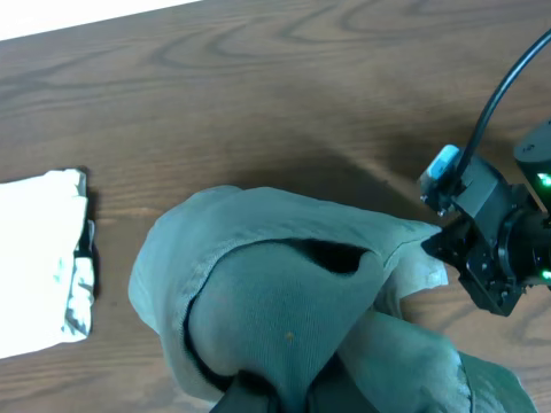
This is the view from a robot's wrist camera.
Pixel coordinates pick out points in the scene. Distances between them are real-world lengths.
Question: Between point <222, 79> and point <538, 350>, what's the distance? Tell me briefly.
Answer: Somewhere around 0.527m.

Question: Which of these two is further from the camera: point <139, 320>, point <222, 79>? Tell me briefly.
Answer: Point <222, 79> is more distant.

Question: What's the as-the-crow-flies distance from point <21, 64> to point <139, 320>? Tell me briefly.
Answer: Straight line: 0.463m.

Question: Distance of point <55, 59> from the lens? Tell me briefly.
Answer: Maybe 0.597m.

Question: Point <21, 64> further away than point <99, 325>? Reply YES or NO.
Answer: YES

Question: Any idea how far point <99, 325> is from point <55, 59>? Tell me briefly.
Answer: Close to 0.428m.

